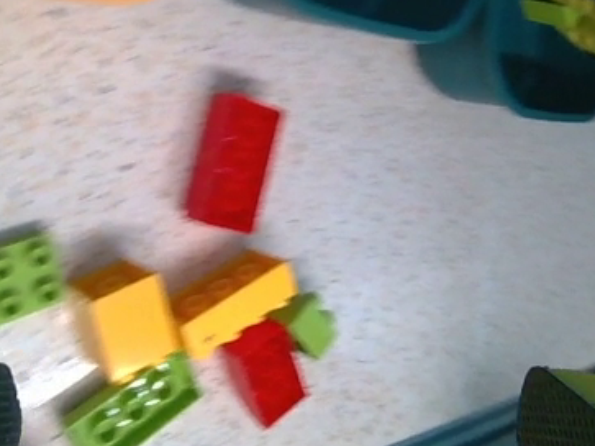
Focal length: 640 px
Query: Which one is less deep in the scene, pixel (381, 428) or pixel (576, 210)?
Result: pixel (381, 428)
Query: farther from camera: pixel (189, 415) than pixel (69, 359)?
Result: yes
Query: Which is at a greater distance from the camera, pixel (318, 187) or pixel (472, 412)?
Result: pixel (472, 412)
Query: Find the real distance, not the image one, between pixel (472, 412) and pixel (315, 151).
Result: 268 millimeters
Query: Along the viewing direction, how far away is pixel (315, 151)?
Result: 363 millimeters
